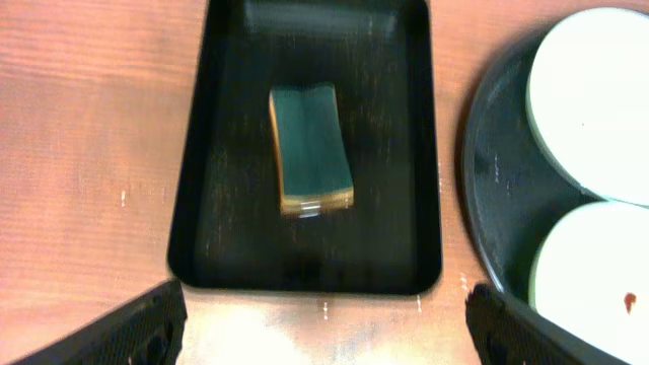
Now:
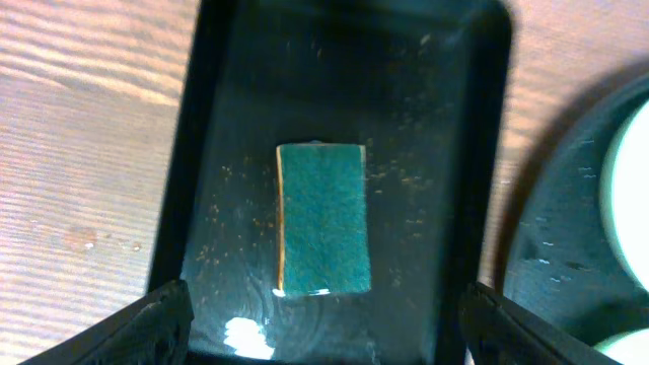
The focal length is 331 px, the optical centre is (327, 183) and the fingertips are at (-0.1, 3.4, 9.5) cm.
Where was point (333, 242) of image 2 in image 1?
[320, 160]
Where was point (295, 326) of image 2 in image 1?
[298, 241]
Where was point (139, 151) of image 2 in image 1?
[163, 120]
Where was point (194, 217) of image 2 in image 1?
[208, 164]
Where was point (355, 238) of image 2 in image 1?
[337, 153]
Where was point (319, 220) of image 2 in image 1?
[307, 145]
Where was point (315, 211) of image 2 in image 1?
[303, 138]
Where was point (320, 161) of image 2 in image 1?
[302, 100]
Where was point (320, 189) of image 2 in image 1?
[305, 121]
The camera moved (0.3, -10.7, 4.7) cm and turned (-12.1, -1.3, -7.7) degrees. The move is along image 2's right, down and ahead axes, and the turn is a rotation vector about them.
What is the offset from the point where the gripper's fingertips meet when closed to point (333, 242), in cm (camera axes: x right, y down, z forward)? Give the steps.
In image 1: (320, 160)
Lens distortion: small
Without the rotation = (320, 160) rotated by (12.1, 1.3, 7.7) degrees = (335, 88)
Shift in y = 88 - 242 = -154 px
Pixels from centre = 88 - 183 = -95 px
Depth = (focal length * move down - pixels from centre * move ahead) / shift = (331 * (-10.7) - (-95) * 4.7) / (-154) = (-3541.7 - (-446.5)) / (-154) = -3095.2 / (-154) = 20.1 cm
Right of the camera = (x - centre x) * depth / focal length = (333 - 327) * 20.1 / 331 = 0.4 cm
Down from the camera = (y - centre y) * depth / focal length = (242 - 183) * 20.1 / 331 = 3.6 cm
From the fingertips = (right, down, depth) - fingertips = (0.4, 3.6, 20.1) - (-0.1, 3.4, 9.5) = (0.5, 0.2, 10.6) cm
Between the fingers? no
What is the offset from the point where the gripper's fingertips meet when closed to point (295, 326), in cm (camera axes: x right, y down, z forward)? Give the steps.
In image 1: (298, 241)
Lens distortion: small
Without the rotation = (298, 241) rotated by (12.1, 1.3, 7.7) degrees = (303, 167)
Shift in y = 167 - 326 = -159 px
Pixels from centre = 167 - 183 = -16 px
Depth = (focal length * move down - pixels from centre * move ahead) / shift = (331 * (-10.7) - (-16) * 4.7) / (-159) = (-3541.7 - (-75.2)) / (-159) = -3466.5 / (-159) = 21.8 cm
Right of the camera = (x - centre x) * depth / focal length = (295 - 327) * 21.8 / 331 = -2.1 cm
Down from the camera = (y - centre y) * depth / focal length = (326 - 183) * 21.8 / 331 = 9.4 cm
From the fingertips = (right, down, depth) - fingertips = (-2.1, 9.4, 21.8) - (-0.1, 3.4, 9.5) = (-2.0, 6.0, 12.3) cm
Between the fingers? no
